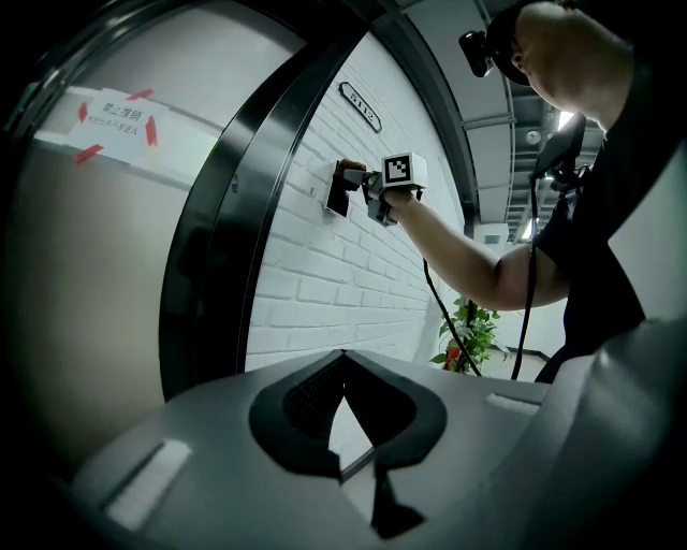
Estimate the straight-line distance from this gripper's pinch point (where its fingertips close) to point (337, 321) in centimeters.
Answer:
38.4

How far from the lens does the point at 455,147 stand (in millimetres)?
1883

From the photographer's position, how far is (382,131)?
0.614 meters

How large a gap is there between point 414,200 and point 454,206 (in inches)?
103.37

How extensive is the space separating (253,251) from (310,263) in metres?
0.156

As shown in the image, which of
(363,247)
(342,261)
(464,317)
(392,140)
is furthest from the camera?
(464,317)

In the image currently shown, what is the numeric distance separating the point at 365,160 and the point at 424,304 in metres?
1.001

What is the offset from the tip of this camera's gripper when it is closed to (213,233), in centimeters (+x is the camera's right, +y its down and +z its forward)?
(-21.6, -11.7, 10.2)

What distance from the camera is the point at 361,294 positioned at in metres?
0.553

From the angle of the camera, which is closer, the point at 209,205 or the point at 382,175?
the point at 209,205

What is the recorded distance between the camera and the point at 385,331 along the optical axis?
0.707 m

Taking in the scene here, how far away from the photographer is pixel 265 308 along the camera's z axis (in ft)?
1.054

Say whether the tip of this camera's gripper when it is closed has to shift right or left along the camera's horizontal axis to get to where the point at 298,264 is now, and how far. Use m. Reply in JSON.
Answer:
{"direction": "left", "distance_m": 0.115}

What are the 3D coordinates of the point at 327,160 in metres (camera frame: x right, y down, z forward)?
(-0.047, -0.326, 0.411)

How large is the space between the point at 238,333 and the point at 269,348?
9.9 centimetres

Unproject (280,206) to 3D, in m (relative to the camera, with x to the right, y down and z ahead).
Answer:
(-0.140, -0.147, 0.329)

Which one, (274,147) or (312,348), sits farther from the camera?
(312,348)

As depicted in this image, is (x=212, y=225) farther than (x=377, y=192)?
No

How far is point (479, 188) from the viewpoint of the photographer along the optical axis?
222.6 centimetres

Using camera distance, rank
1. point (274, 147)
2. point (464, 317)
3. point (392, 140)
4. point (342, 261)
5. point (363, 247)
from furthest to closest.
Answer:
1. point (464, 317)
2. point (392, 140)
3. point (363, 247)
4. point (342, 261)
5. point (274, 147)

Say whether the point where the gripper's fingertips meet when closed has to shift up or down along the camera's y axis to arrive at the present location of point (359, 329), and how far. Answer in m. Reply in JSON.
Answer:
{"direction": "down", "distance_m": 0.147}

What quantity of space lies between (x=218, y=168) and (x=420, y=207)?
393 mm

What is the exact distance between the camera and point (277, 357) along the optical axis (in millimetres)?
342

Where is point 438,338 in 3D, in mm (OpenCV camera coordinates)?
(1134, 791, 1715)

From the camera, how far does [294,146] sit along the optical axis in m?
0.310

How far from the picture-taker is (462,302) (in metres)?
1.345

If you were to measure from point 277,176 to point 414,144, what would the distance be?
1.168m
